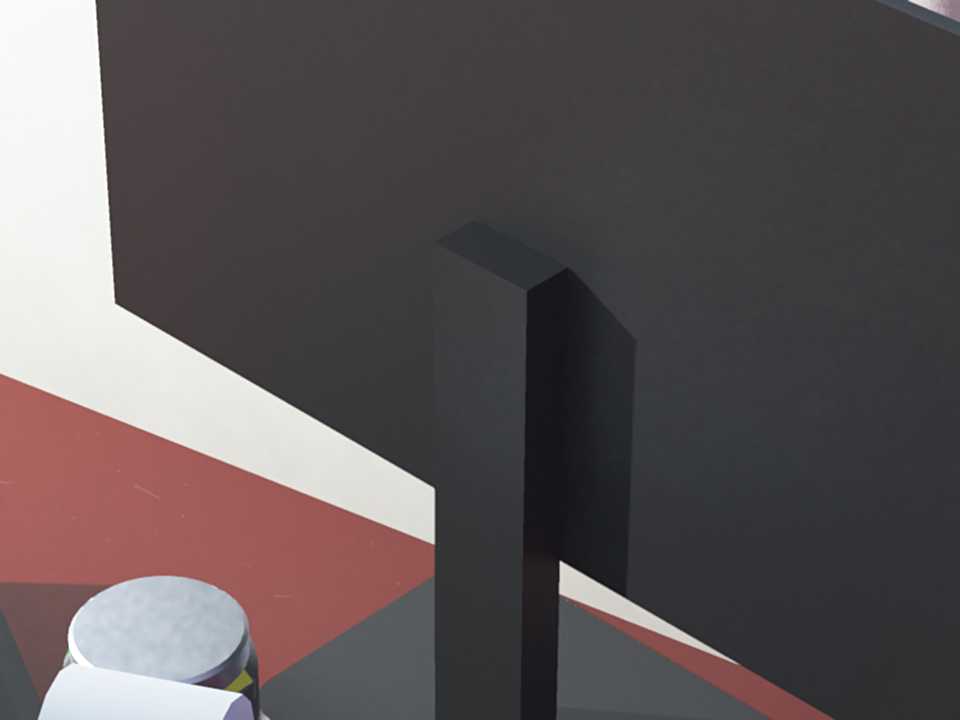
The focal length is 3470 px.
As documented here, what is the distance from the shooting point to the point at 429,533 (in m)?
2.047

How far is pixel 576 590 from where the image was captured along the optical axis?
6.567 feet

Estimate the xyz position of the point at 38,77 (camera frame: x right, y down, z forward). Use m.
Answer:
(-0.260, -0.167, 2.043)

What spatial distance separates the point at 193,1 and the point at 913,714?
0.465 metres

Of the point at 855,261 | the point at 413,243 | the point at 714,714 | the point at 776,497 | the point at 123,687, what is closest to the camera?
the point at 123,687

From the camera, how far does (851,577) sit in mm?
1430

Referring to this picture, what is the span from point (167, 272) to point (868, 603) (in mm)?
435

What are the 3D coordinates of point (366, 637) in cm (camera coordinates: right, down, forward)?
(-5.6, 13.6, 169.7)

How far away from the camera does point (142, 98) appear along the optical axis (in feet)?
5.409

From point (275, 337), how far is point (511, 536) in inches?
7.17

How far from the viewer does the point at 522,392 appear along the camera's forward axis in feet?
4.892

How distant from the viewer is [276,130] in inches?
62.36

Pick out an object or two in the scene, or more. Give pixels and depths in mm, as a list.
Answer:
- jar (168, 635): 1509 mm

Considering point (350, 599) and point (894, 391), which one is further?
point (350, 599)

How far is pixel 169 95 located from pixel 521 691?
1.067 ft

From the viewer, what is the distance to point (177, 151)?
1646mm

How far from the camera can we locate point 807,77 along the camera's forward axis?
4.361ft

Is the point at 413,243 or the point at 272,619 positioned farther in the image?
the point at 272,619
